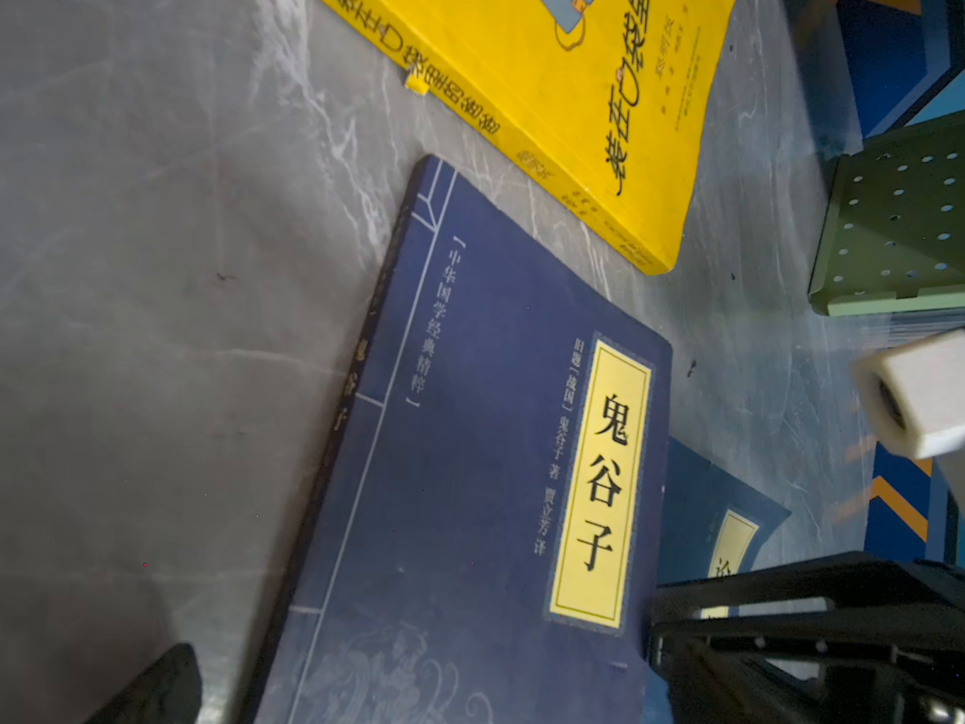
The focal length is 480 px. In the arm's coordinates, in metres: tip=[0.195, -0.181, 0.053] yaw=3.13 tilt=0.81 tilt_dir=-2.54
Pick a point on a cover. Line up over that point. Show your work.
Cover: pixel (448, 695)
Going straight down, the gripper lands at: (344, 612)
Error right in the image: about 0.029 m
Error up in the image: about -0.030 m
Image right, in the arm's axes = (cos(yaw), sin(yaw)) = (cos(3.13), sin(3.13)) = (-1.000, 0.012)
Image up, in the arm's axes = (-sin(yaw), cos(yaw)) = (-0.012, -1.000)
Move = error right * image right + error up * image up = 0.029 * (-1.000, 0.012) + (-0.030) * (-0.012, -1.000) = (-0.029, 0.030) m
New position = tip + move = (0.195, -0.181) + (-0.029, 0.030) = (0.166, -0.151) m
Distance to move = sqrt((-0.029)^2 + 0.030^2) = 0.042 m
Lined up to begin with (within 0.02 m)? 0.042 >= 0.02, so no
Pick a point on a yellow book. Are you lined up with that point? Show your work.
Yellow book: pixel (576, 67)
Going straight down, the gripper lands at: (344, 612)
Error right in the image: about 0.088 m
Error up in the image: about 0.157 m
Image right, in the arm's axes = (cos(yaw), sin(yaw)) = (cos(3.13), sin(3.13)) = (-1.000, 0.012)
Image up, in the arm's axes = (-sin(yaw), cos(yaw)) = (-0.012, -1.000)
Move = error right * image right + error up * image up = 0.088 * (-1.000, 0.012) + 0.157 * (-0.012, -1.000) = (-0.090, -0.156) m
New position = tip + move = (0.195, -0.181) + (-0.090, -0.156) = (0.105, -0.337) m
Distance to move = sqrt((-0.090)^2 + (-0.156)^2) = 0.180 m
Lined up (within 0.02 m)? 0.180 >= 0.02, so no
